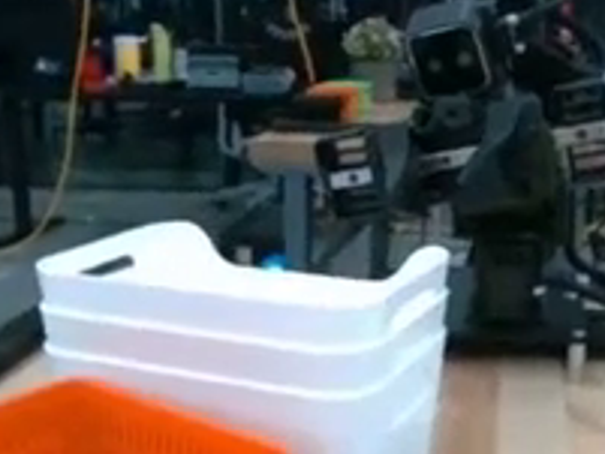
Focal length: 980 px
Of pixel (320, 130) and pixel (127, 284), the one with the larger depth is pixel (320, 130).
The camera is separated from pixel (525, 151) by 56.6 centimetres.
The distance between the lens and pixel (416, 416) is 52.1 centimetres.
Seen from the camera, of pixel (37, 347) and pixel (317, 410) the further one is pixel (37, 347).
